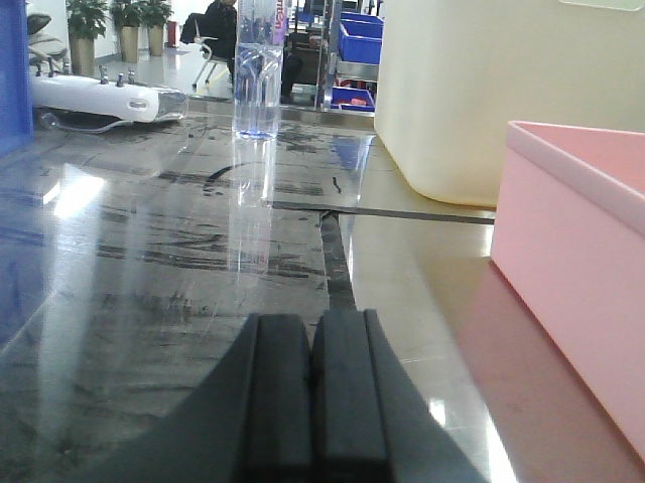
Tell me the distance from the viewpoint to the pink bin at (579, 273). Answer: I'd say 10.2 inches.
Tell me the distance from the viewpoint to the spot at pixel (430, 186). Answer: I'd say 18.7 inches.
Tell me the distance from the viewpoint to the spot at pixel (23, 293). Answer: I'd say 10.7 inches.
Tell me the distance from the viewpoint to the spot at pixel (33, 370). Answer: I'd say 8.7 inches.
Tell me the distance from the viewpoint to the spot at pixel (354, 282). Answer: I'd say 12.8 inches.
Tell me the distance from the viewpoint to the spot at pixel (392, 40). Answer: I'd say 24.8 inches.
